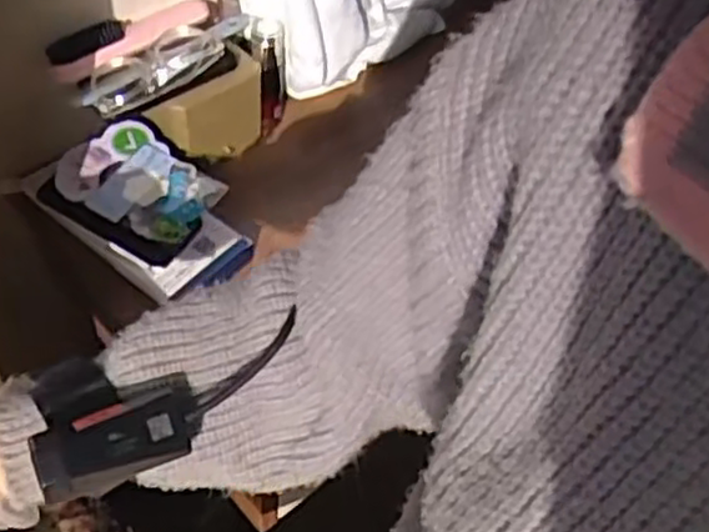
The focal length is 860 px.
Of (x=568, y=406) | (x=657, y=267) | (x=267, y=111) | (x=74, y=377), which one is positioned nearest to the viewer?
(x=657, y=267)

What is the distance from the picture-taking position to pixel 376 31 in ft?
3.642

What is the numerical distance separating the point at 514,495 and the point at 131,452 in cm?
20.1

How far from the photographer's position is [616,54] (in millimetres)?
236

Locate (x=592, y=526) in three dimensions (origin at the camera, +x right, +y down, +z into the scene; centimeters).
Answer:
(6.6, 7.2, 23.9)

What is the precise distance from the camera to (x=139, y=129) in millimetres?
903

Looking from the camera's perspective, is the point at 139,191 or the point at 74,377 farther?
the point at 139,191

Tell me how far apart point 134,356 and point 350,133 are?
2.113 feet

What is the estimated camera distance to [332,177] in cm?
96.5

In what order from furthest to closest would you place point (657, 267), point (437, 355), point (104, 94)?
point (104, 94) → point (437, 355) → point (657, 267)

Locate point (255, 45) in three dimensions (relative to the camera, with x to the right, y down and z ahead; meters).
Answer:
(-0.113, -0.251, 0.969)

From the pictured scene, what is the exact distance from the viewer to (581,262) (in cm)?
24.7

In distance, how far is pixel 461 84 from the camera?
0.978ft

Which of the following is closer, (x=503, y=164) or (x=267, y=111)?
(x=503, y=164)

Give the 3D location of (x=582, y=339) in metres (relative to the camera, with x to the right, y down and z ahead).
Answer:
(0.066, 0.021, 0.251)

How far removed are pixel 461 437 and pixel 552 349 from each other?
5.3 cm

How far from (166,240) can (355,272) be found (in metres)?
0.501

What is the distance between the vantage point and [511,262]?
25.5cm

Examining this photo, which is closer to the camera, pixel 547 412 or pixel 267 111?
pixel 547 412

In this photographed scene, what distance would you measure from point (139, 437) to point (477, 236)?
198 millimetres

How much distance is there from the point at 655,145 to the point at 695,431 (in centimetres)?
7.3

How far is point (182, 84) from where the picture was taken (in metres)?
0.894

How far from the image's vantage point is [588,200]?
24.0cm
